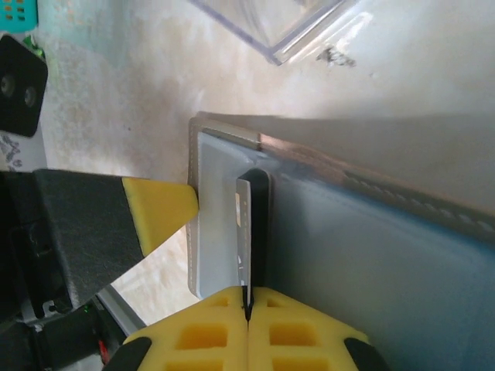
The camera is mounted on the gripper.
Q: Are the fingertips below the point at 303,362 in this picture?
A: no
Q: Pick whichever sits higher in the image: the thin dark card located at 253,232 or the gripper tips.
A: the thin dark card located at 253,232
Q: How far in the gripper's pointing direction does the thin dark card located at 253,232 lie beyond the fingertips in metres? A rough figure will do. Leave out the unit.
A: 0.02
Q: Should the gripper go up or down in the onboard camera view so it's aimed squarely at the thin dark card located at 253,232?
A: up
